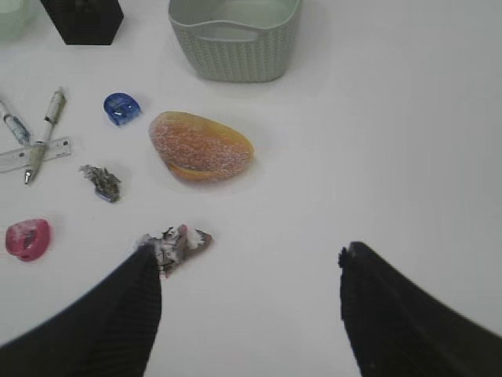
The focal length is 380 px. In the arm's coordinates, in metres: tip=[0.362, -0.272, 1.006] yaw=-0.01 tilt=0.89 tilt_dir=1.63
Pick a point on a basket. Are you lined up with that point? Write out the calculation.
Basket: at (236, 41)
Spot straight below the gripper: (268, 325)
Offset right in the image: about -0.025 m
Offset up in the image: about 0.288 m
Image right, in the arm's axes = (cos(yaw), sin(yaw)) = (cos(-0.01), sin(-0.01)) = (1.000, -0.010)
Image up, in the arm's axes = (-sin(yaw), cos(yaw)) = (0.010, 1.000)
Move = offset right * image right + offset up * image up = -0.025 * (1.000, -0.010) + 0.288 * (0.010, 1.000) = (-0.022, 0.288) m
New position = tip + move = (0.362, -0.272) + (-0.022, 0.288) = (0.340, 0.016) m
Distance to move = sqrt((-0.022)^2 + 0.288^2) = 0.289 m
Lined up (within 0.02 m)? 0.289 >= 0.02, so no
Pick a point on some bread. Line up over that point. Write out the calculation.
Bread: at (201, 149)
Spot straight below the gripper: (268, 325)
Offset right in the image: about -0.060 m
Offset up in the image: about 0.157 m
Image right, in the arm's axes = (cos(yaw), sin(yaw)) = (cos(-0.01), sin(-0.01)) = (1.000, -0.010)
Image up, in the arm's axes = (-sin(yaw), cos(yaw)) = (0.010, 1.000)
Move = offset right * image right + offset up * image up = -0.060 * (1.000, -0.010) + 0.157 * (0.010, 1.000) = (-0.058, 0.158) m
New position = tip + move = (0.362, -0.272) + (-0.058, 0.158) = (0.304, -0.114) m
Distance to move = sqrt((-0.058)^2 + 0.158^2) = 0.168 m
Lined up before the move (within 0.02 m)? 0.168 >= 0.02, so no
